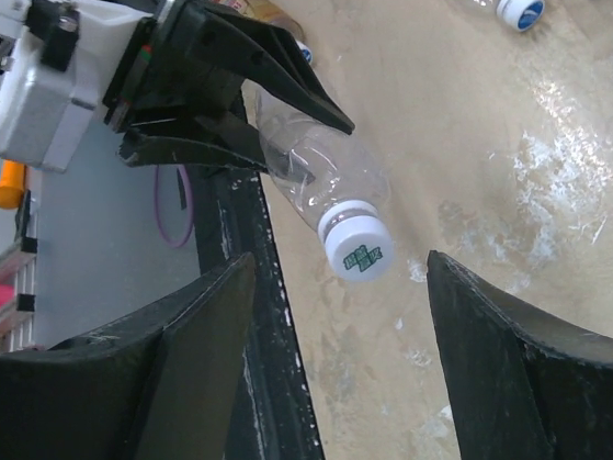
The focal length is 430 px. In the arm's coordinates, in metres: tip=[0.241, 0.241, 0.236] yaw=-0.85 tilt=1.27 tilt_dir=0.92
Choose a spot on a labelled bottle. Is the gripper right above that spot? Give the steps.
Labelled bottle: pixel (330, 178)
Spot straight below the gripper: (498, 314)
Offset right in the image: about -0.030 m
Offset up in the image: about 0.053 m
Image right, in the arm's axes = (cos(yaw), sin(yaw)) = (cos(-0.85), sin(-0.85)) = (0.660, -0.751)
Image up, in the arm's axes = (-sin(yaw), cos(yaw)) = (0.751, 0.660)
Move = offset right * image right + offset up * image up = -0.030 * (0.660, -0.751) + 0.053 * (0.751, 0.660) = (0.020, 0.058) m
Goal = tip + move = (0.241, 0.241) + (0.020, 0.058) = (0.261, 0.299) m
Length of the move = sqrt(0.020^2 + 0.058^2) = 0.061 m
Lined up (within 0.02 m)? 0.061 >= 0.02, so no
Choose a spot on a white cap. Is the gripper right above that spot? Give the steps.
White cap: pixel (360, 249)
Spot straight below the gripper: (498, 314)
Offset right in the image: about -0.012 m
Offset up in the image: about 0.013 m
Image right, in the arm's axes = (cos(yaw), sin(yaw)) = (cos(-0.85), sin(-0.85)) = (0.660, -0.751)
Image up, in the arm's axes = (-sin(yaw), cos(yaw)) = (0.751, 0.660)
Move = offset right * image right + offset up * image up = -0.012 * (0.660, -0.751) + 0.013 * (0.751, 0.660) = (0.002, 0.018) m
Goal = tip + move = (0.241, 0.241) + (0.002, 0.018) = (0.243, 0.259) m
Length of the move = sqrt(0.002^2 + 0.018^2) = 0.018 m
Lined up (within 0.02 m)? 0.018 < 0.02, so yes
